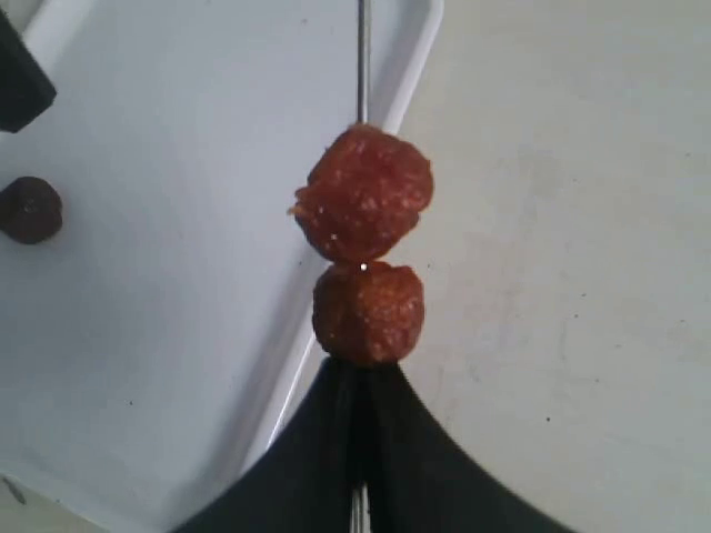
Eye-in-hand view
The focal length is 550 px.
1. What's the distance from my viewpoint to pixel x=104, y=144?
About 250 mm.
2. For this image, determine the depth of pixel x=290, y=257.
About 219 mm.
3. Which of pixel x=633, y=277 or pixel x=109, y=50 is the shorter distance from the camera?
Pixel x=633, y=277.
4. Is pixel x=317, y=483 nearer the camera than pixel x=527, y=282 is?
Yes.
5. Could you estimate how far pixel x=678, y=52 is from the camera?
About 226 mm.
